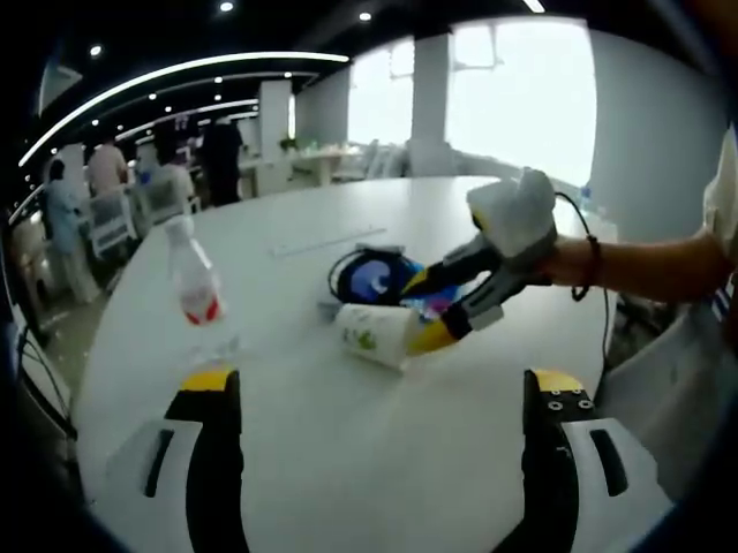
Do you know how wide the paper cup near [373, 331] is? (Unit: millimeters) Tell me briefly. Around 57 millimetres, I'd say.
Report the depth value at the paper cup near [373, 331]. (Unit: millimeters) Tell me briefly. Estimated at 243 millimetres.
